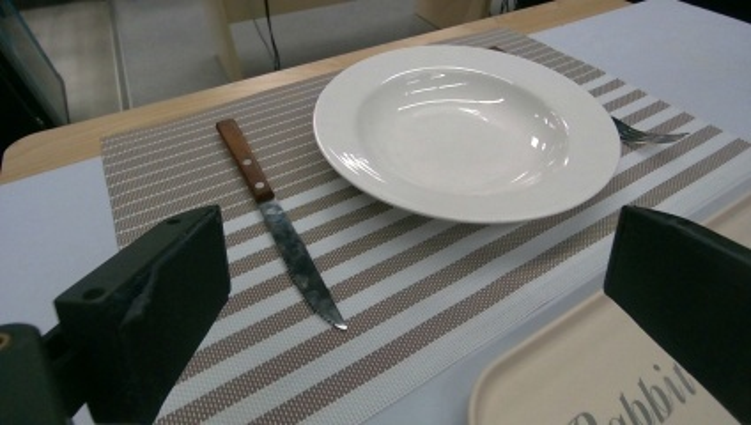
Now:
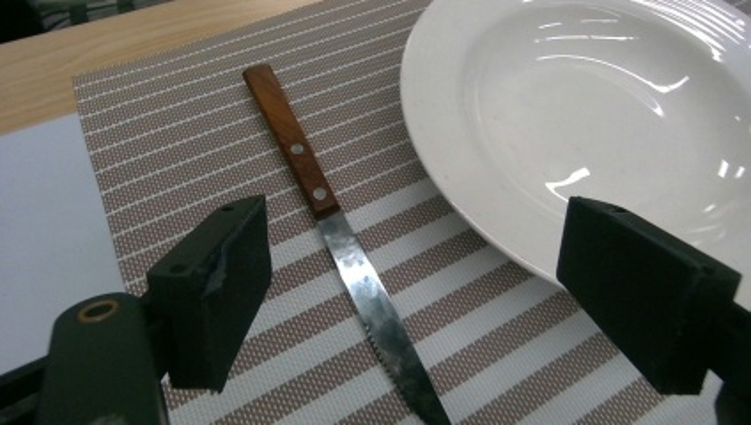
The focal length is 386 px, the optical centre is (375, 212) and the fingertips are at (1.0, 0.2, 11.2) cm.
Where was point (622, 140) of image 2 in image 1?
[467, 141]
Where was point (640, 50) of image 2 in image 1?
[470, 88]
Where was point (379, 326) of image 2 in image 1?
[295, 261]
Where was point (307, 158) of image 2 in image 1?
[254, 167]
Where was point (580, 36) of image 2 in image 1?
[432, 87]
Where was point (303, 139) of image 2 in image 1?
[253, 157]
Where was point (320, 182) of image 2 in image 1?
[261, 179]
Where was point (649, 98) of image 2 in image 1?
[481, 115]
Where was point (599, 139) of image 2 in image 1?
[453, 143]
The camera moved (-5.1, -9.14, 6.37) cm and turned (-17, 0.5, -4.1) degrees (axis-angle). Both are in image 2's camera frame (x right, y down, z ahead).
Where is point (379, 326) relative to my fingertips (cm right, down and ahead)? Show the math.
In image 1: (295, 261)
Lens distortion: small
Without the rotation = (295, 261) rotated by (17, -0.5, 4.1) degrees = (292, 140)
Shift in y = 140 - 326 = -186 px
Pixels from centre = 140 - 212 = -72 px
Depth = (focal length * move down - pixels from centre * move ahead) / shift = (386 * (-9.14) - (-72) * 6.37) / (-186) = (-3528.04 - (-458.64)) / (-186) = -3069.4 / (-186) = 16.5 cm
Right of the camera = (x - centre x) * depth / focal length = (379 - 375) * 16.5 / 386 = 0.2 cm
Down from the camera = (y - centre y) * depth / focal length = (326 - 212) * 16.5 / 386 = 4.9 cm
Offset = (right, down, depth) - fingertips = (0.2, 4.9, 16.5) - (1.0, 0.2, 11.2) = (-0.8, 4.7, 5.3) cm
If I closed now, would that point be between the fingertips? no
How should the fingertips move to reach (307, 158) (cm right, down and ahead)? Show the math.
In image 1: (254, 167)
Lens distortion: small
Without the rotation = (254, 167) rotated by (17, -0.5, 4.1) degrees = (248, 33)
Shift in y = 33 - 158 = -125 px
Pixels from centre = 33 - 212 = -179 px
Depth = (focal length * move down - pixels from centre * move ahead) / shift = (386 * (-9.14) - (-179) * 6.37) / (-125) = (-3528.04 - (-1140.23)) / (-125) = -2387.81 / (-125) = 19.1 cm
Right of the camera = (x - centre x) * depth / focal length = (307 - 375) * 19.1 / 386 = -3.4 cm
Down from the camera = (y - centre y) * depth / focal length = (158 - 212) * 19.1 / 386 = -2.7 cm
Offset = (right, down, depth) - fingertips = (-3.4, -2.7, 19.1) - (1.0, 0.2, 11.2) = (-4.4, -2.9, 7.9) cm
If I closed now, would that point be between the fingertips? no
